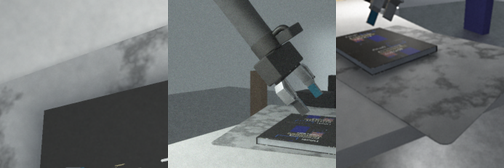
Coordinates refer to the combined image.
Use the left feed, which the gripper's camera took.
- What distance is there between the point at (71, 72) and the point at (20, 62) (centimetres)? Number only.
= 5.2
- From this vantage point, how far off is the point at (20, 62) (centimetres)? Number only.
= 32.9
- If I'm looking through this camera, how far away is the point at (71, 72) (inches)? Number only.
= 11.7
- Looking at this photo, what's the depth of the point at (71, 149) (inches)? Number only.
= 9.7
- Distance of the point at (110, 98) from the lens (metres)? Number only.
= 0.251
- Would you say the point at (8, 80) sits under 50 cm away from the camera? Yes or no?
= yes
